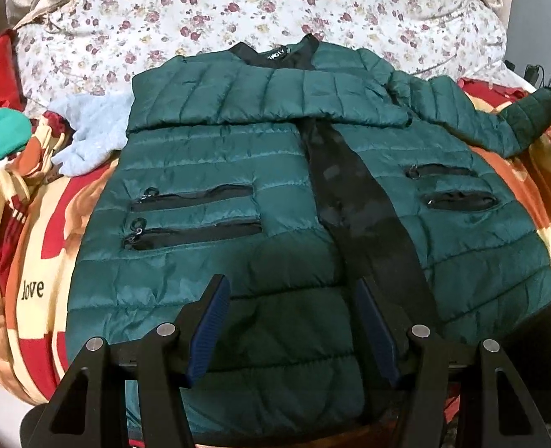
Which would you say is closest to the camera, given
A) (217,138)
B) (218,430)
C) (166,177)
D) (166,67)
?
(218,430)

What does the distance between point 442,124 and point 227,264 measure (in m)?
0.384

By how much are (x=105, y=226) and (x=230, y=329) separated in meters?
0.138

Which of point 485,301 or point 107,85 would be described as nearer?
point 485,301

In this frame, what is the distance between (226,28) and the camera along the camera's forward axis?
0.409m

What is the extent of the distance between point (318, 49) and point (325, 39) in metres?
0.080

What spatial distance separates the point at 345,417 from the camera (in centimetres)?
10.9

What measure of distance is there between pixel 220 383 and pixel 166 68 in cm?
42.6

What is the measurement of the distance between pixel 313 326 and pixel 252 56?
43.4 centimetres

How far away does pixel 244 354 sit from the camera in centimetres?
13.0

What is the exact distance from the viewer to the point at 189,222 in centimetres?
19.1

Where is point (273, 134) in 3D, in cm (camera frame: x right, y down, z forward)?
(-0.3, -9.8, 27.1)

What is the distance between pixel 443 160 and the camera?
0.804 ft

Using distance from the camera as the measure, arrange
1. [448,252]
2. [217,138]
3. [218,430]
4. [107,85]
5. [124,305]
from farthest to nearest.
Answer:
[107,85] > [217,138] > [448,252] > [124,305] > [218,430]

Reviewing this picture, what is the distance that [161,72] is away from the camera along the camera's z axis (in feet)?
1.060

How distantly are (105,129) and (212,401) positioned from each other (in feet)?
1.517

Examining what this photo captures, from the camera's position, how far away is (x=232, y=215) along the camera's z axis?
0.193 m

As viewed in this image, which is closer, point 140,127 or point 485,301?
point 485,301

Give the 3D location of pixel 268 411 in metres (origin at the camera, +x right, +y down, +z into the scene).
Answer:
(-0.005, 0.102, 0.113)

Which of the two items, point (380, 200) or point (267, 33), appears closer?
point (380, 200)

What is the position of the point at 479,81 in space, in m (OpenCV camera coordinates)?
(0.564, -0.403, 0.467)

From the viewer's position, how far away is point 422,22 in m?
0.455

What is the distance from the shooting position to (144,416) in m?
0.042
